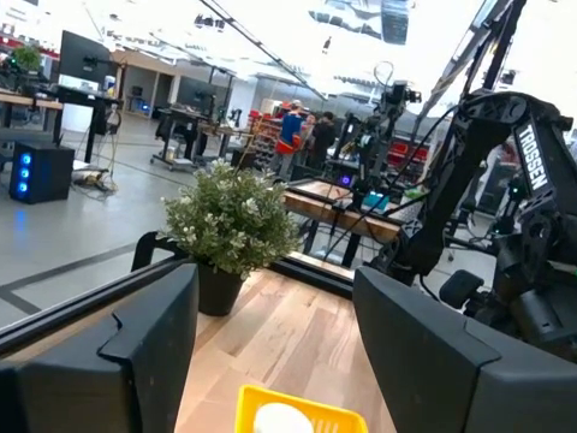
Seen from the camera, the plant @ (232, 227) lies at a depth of 50.2 centimetres.
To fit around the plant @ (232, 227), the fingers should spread 19.0 centimetres.
